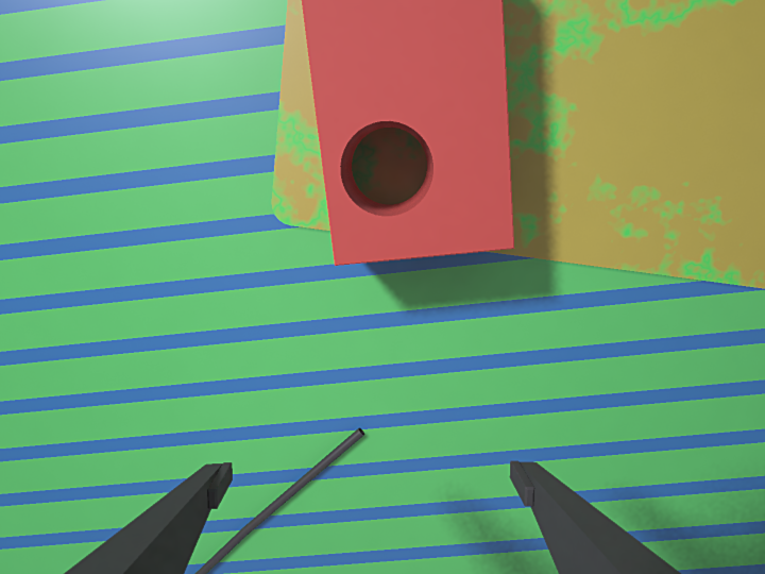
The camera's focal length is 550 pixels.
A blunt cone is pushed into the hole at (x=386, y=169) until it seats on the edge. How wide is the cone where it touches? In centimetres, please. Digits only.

3.4

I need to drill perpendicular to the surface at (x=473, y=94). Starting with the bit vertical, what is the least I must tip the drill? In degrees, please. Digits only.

0

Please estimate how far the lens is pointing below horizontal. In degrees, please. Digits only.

76

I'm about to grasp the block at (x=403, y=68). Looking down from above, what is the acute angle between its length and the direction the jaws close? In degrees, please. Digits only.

84

